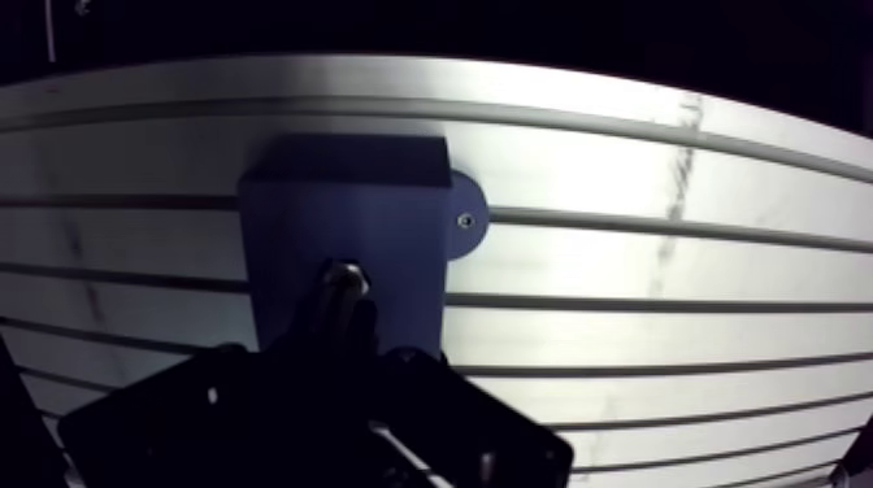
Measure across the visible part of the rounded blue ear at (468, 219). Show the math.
Actual size ≈ 3.8 cm
Edges: (467, 254), (470, 176)
Size in pixels = sqrt((470 - 467)^2 + (254 - 176)^2) = 78 px
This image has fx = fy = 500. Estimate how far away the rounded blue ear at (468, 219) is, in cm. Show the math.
Distance = focal length * actual size / size in pixels = 500 * 3.8 / 78 = 24.4 cm
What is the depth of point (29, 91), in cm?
20.3
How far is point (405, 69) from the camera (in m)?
0.209
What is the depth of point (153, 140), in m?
0.221
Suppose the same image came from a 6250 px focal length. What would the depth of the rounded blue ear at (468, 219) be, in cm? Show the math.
Distance = focal length * actual size / size in pixels = 6250 * 3.8 / 78 = 304.5 cm
